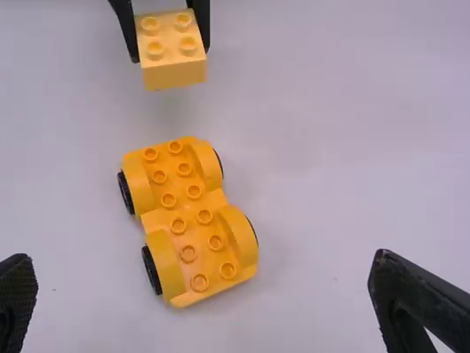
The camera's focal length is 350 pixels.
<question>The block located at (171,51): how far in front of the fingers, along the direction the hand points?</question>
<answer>The approach-axis offset between the TCP and the block located at (171,51) is 11 centimeters.</answer>
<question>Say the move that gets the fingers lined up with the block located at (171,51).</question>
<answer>Centering the claw on the block located at (171,51) means moving it 1 centimeter to the left and 4 centimeters up.</answer>
